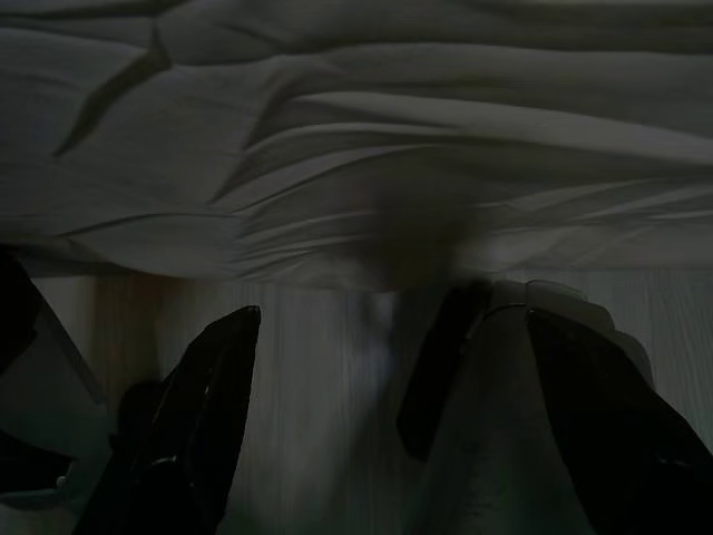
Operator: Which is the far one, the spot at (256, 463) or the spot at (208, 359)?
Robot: The spot at (256, 463).
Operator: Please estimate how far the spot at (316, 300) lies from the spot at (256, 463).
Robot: 20.2 cm.
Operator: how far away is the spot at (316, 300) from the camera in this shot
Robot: 53.6 cm.
